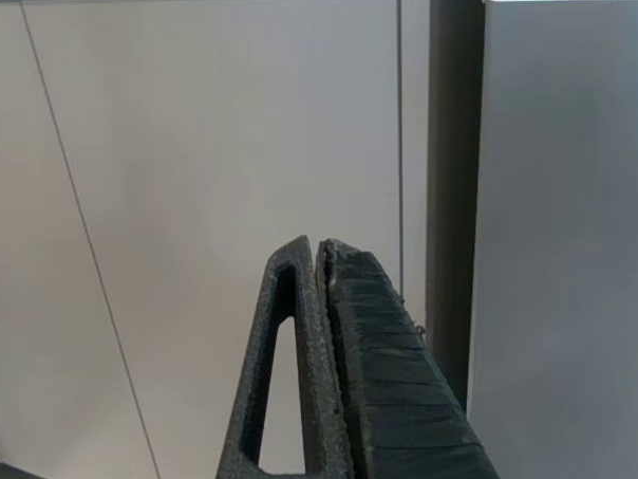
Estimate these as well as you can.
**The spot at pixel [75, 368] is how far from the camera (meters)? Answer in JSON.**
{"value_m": 0.731}

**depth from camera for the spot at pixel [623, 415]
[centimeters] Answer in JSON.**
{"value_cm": 40.3}

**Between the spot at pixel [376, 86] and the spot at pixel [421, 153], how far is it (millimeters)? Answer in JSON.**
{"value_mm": 56}

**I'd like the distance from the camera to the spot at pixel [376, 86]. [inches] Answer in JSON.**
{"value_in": 18.0}

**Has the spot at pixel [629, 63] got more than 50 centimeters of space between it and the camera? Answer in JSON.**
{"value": false}

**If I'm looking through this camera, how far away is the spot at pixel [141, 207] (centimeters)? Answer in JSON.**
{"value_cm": 58.0}

